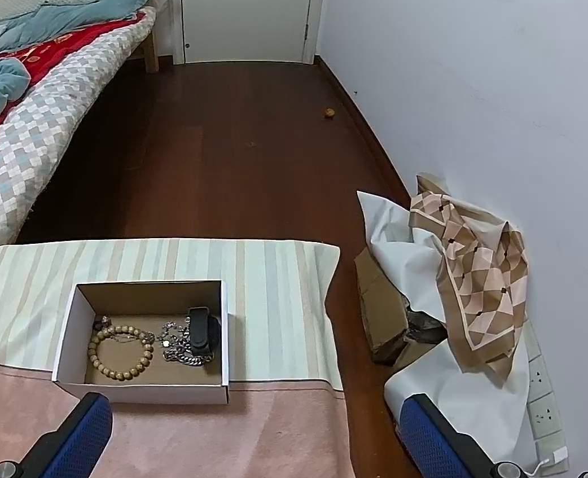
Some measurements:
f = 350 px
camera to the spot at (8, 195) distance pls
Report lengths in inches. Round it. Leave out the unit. 20
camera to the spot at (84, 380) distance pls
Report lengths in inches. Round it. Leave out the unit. 13
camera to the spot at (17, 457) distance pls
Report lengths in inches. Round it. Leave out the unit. 10
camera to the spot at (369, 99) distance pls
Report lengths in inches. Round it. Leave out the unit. 60
